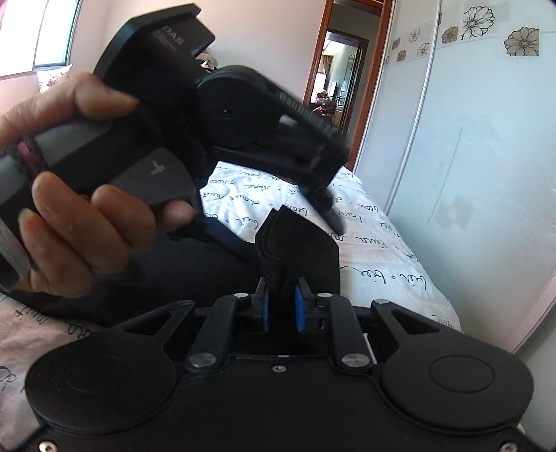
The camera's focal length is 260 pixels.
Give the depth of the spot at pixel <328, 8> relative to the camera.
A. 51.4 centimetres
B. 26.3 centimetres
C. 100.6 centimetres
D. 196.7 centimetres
D.
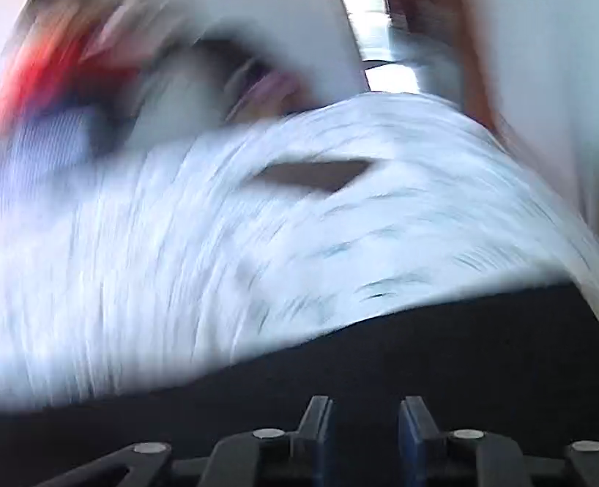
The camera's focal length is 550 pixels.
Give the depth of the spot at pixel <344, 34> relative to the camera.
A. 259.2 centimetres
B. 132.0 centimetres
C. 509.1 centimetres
A.
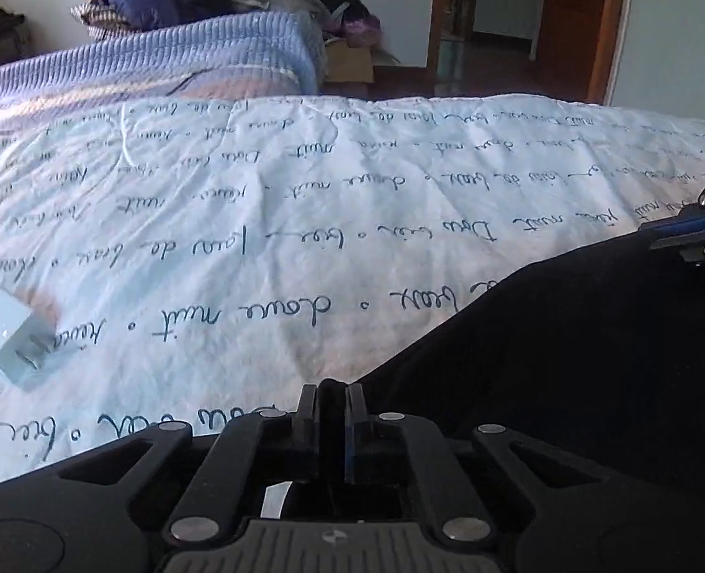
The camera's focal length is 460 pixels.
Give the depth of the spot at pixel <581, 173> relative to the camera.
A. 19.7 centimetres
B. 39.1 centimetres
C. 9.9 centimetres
B.
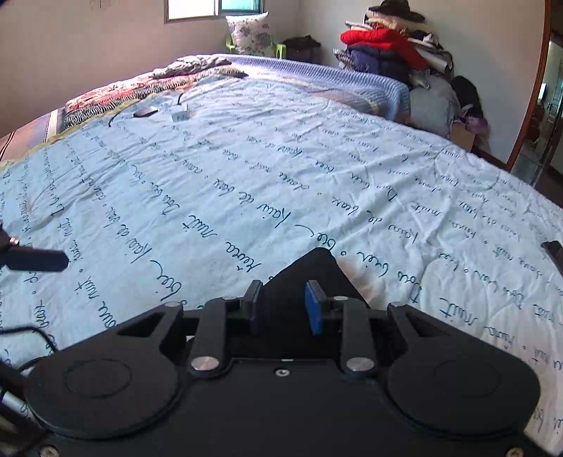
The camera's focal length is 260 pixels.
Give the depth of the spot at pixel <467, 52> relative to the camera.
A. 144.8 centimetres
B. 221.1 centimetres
A.
